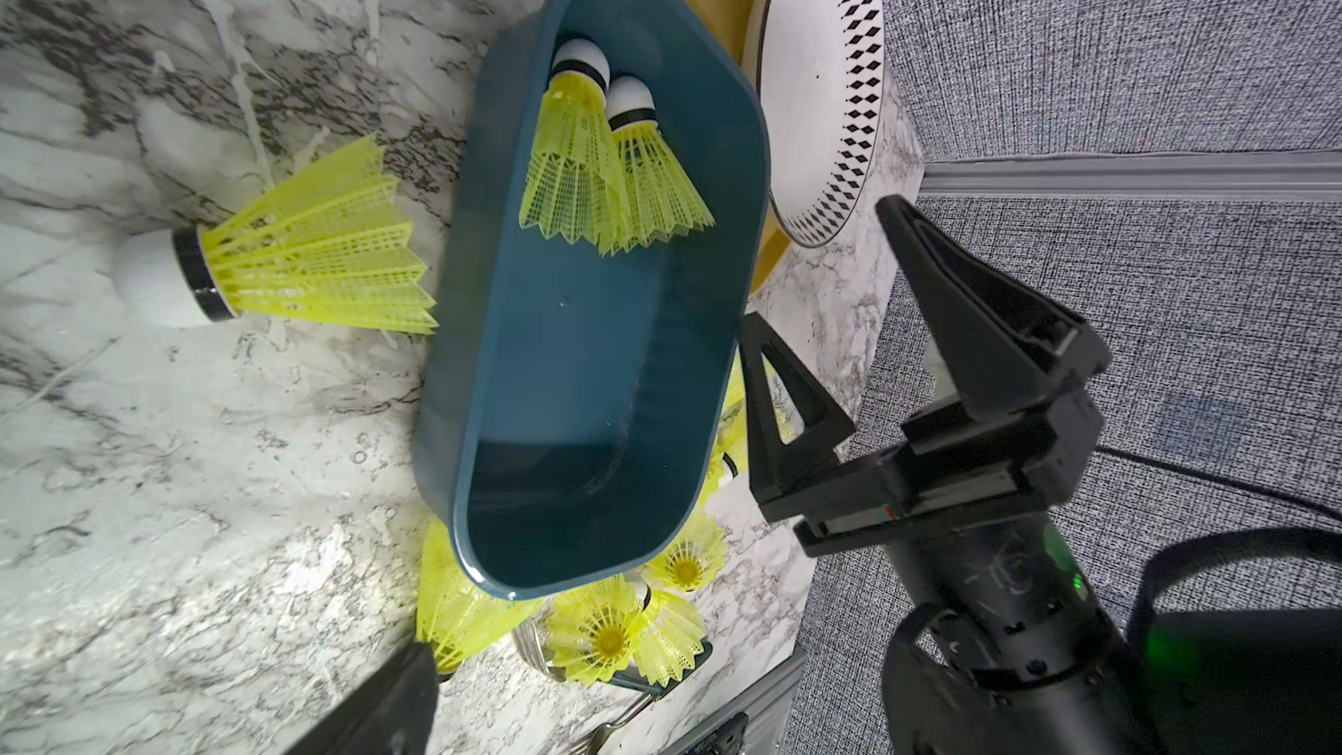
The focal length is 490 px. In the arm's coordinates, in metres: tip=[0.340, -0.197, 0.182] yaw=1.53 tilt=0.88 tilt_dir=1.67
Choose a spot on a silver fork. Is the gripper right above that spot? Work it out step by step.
Silver fork: at (580, 753)
Spot straight below the gripper: (324, 421)
Error right in the image ≈ 0.114 m
Error up in the image ≈ -0.306 m
Image right, in the arm's axes = (cos(yaw), sin(yaw)) = (cos(1.53), sin(1.53)) = (0.041, 0.999)
Image up, in the arm's axes = (-sin(yaw), cos(yaw)) = (-0.999, 0.041)
Move = error right × image right + error up × image up = 0.114 × (0.041, 0.999) + (-0.306) × (-0.999, 0.041) = (0.310, 0.101) m
Goal = tip + move = (0.340, -0.197) + (0.310, 0.101) = (0.650, -0.096) m
Distance to move = √(0.310² + 0.101²) = 0.326 m
Lined up (within 0.02 m)? 0.326 ≥ 0.02, so no
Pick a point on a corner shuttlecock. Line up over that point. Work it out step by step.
Corner shuttlecock: at (668, 208)
Spot straight below the gripper: (324, 421)
Error right in the image ≈ 0.151 m
Error up in the image ≈ 0.072 m
Image right, in the arm's axes = (cos(yaw), sin(yaw)) = (cos(1.53), sin(1.53)) = (0.041, 0.999)
Image up, in the arm's axes = (-sin(yaw), cos(yaw)) = (-0.999, 0.041)
Move = error right × image right + error up × image up = 0.151 × (0.041, 0.999) + 0.072 × (-0.999, 0.041) = (-0.066, 0.154) m
Goal = tip + move = (0.340, -0.197) + (-0.066, 0.154) = (0.274, -0.043) m
Distance to move = √((-0.066)² + 0.154²) = 0.168 m
Lined up already (within 0.02 m)? 0.168 ≥ 0.02, so no
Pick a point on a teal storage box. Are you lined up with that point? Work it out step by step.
Teal storage box: at (580, 362)
Spot straight below the gripper: (324, 421)
Error right in the image ≈ 0.130 m
Error up in the image ≈ -0.008 m (measured parallel to the ground, though from here the point appears above the landing spot)
Image right, in the arm's axes = (cos(yaw), sin(yaw)) = (cos(1.53), sin(1.53)) = (0.041, 0.999)
Image up, in the arm's axes = (-sin(yaw), cos(yaw)) = (-0.999, 0.041)
Move = error right × image right + error up × image up = 0.130 × (0.041, 0.999) + (-0.008) × (-0.999, 0.041) = (0.013, 0.130) m
Goal = tip + move = (0.340, -0.197) + (0.013, 0.130) = (0.353, -0.067) m
Distance to move = √(0.013² + 0.130²) = 0.131 m
Lined up (within 0.02 m)? 0.131 ≥ 0.02, so no
